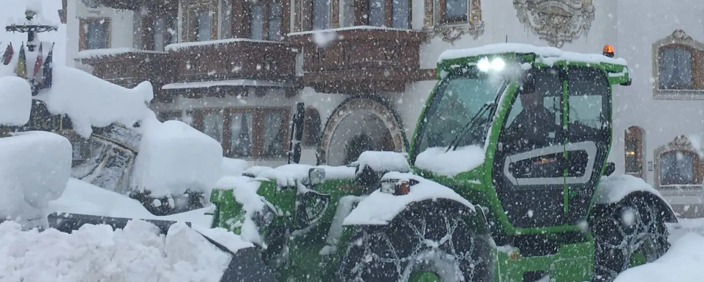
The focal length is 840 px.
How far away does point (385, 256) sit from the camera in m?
6.29

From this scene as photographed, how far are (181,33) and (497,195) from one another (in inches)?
708

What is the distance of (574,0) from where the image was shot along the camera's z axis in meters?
17.8

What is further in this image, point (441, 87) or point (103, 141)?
point (103, 141)

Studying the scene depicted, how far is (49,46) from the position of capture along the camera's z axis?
1306 centimetres

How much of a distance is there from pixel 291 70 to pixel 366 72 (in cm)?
316

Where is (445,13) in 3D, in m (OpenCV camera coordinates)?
(2.08, -2.81, 18.60)

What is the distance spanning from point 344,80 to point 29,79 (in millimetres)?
7075

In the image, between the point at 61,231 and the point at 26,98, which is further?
the point at 26,98

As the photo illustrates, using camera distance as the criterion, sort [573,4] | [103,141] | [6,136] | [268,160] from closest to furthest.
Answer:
[6,136] → [103,141] → [573,4] → [268,160]

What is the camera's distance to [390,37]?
1820cm

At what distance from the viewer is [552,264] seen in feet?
22.9

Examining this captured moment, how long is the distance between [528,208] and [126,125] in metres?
8.93

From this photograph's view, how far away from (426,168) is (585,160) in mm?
1409

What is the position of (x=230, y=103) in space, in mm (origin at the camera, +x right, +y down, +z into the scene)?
(-3039, -943, 22074)

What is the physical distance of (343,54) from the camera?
722 inches

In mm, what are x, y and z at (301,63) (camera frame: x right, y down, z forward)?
(-1167, -1846, 20595)

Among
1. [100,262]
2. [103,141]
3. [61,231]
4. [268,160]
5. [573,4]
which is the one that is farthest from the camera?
[268,160]

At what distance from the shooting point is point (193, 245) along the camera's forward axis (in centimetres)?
610

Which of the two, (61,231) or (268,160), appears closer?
(61,231)

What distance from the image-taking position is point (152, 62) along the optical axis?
23664mm

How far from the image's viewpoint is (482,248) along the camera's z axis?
6.71 m

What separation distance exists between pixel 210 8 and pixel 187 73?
2.24m
